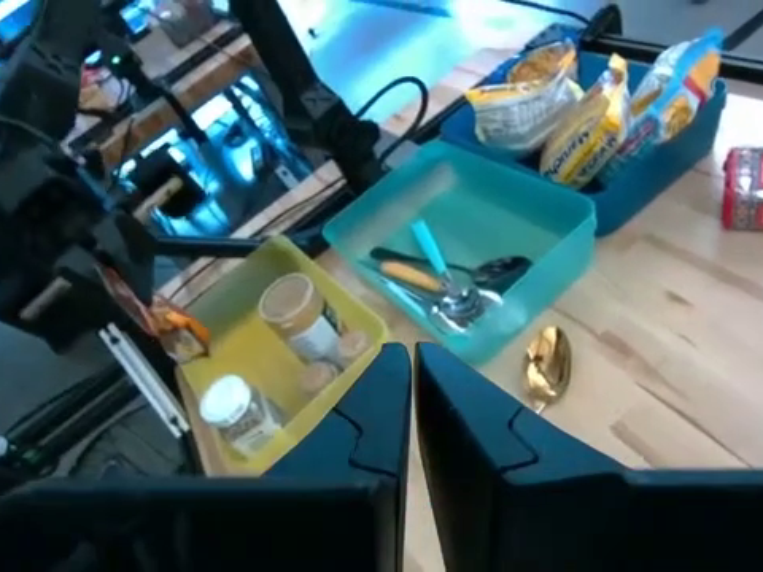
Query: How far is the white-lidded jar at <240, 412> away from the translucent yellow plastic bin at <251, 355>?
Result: 19.7 cm
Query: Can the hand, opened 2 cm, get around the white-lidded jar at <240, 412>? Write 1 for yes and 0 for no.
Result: 0
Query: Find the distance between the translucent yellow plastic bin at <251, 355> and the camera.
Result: 62.7 cm
